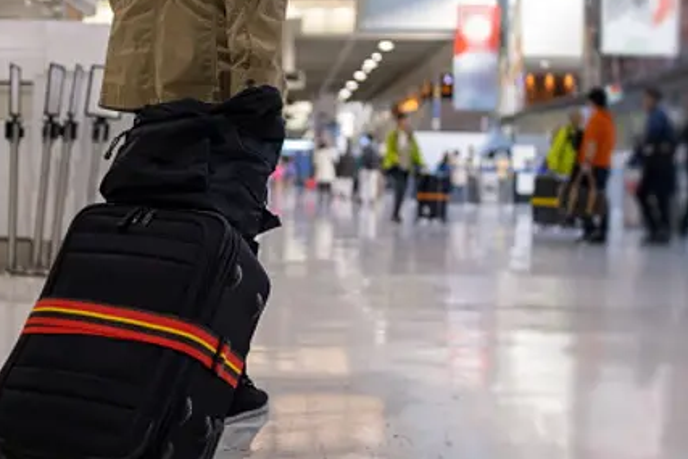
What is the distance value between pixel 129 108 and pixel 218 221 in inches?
20.9

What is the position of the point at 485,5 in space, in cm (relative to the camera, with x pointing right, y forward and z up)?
(296, 2091, 467)

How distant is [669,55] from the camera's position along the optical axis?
42.6ft

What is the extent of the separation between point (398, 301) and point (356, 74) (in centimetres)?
3337

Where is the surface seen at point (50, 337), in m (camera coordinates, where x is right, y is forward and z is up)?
(-0.56, 1.92, -0.21)

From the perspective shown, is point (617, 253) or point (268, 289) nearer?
point (268, 289)

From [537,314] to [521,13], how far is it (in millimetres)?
17543

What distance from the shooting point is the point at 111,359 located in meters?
1.85

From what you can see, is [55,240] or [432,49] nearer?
[55,240]

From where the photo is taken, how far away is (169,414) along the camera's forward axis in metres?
1.83

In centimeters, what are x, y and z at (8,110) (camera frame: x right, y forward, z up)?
(-233, 686, 83)

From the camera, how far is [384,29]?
2391 cm

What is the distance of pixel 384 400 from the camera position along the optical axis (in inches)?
121

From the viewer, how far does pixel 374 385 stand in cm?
329

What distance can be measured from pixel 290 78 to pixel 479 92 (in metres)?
5.74

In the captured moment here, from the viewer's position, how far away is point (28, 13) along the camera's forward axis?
10077 mm

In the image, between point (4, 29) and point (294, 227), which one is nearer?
point (4, 29)

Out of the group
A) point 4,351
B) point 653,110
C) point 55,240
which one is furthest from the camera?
point 653,110

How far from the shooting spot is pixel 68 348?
1.89 m

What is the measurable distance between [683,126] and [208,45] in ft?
37.9

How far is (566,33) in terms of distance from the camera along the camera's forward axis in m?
23.2

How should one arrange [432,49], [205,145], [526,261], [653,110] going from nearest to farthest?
[205,145], [526,261], [653,110], [432,49]

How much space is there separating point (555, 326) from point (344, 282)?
192cm
